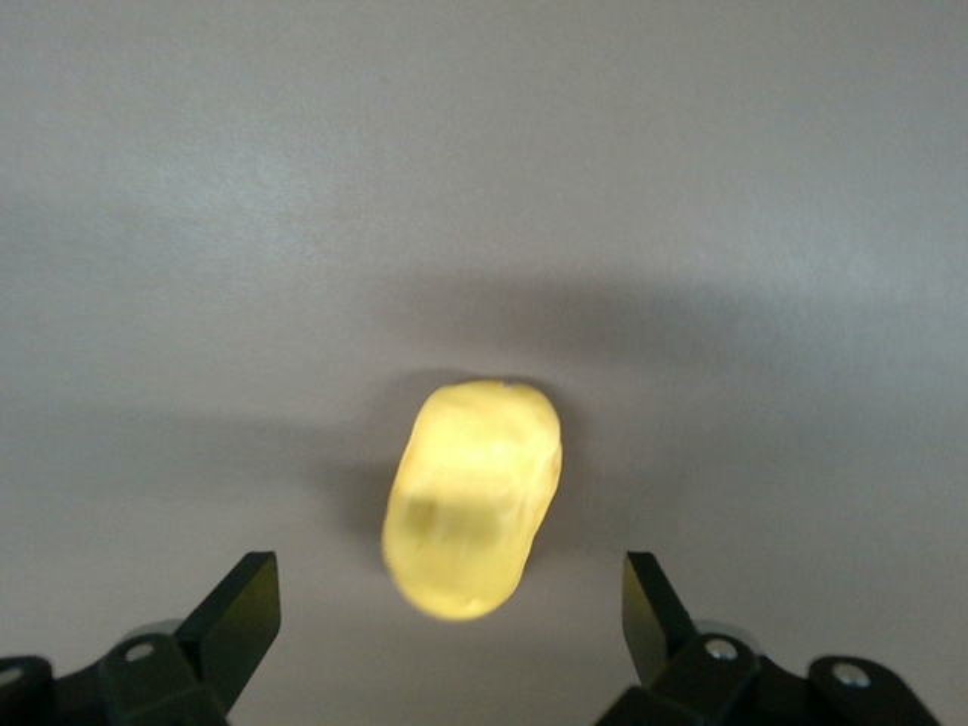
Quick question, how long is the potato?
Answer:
8.5 centimeters
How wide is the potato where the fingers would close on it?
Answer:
5.3 centimeters
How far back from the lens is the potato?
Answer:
19.4 centimeters
